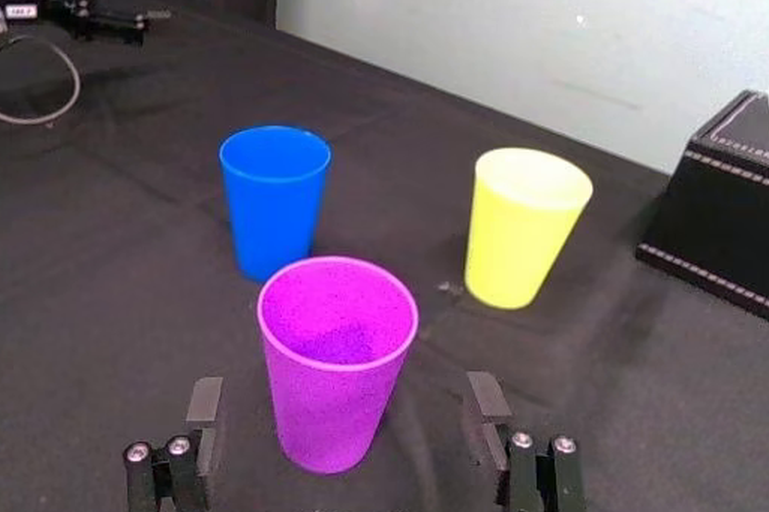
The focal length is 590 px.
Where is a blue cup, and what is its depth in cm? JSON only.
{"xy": [273, 198], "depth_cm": 32.1}
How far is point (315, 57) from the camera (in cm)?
70.3
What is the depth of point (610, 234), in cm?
43.3
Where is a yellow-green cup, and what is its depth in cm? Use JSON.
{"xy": [528, 225], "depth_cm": 31.5}
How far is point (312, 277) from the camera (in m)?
0.263
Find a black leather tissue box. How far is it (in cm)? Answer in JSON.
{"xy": [729, 213], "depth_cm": 35.6}
